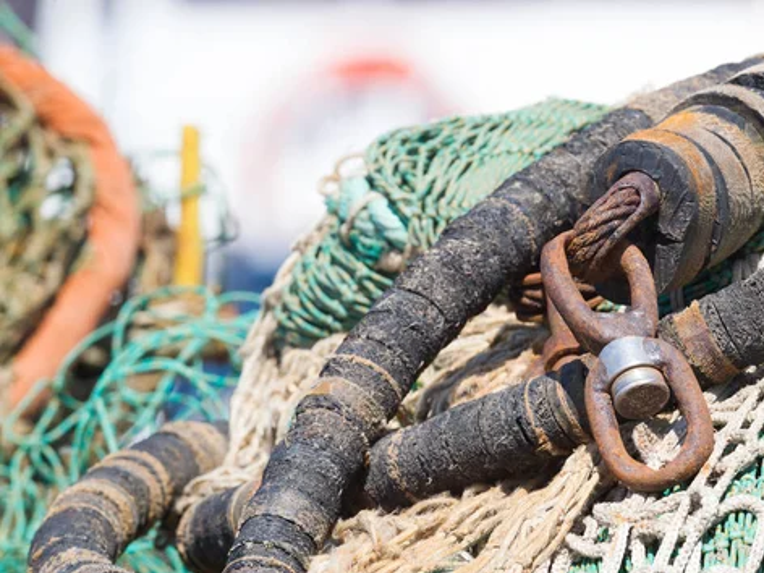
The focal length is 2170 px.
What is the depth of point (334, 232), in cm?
198.9
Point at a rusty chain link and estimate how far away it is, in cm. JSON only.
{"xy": [622, 347], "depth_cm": 148.9}
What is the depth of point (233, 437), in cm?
200.5
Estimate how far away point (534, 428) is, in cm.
156.9
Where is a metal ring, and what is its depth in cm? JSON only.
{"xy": [687, 407], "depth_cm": 149.6}
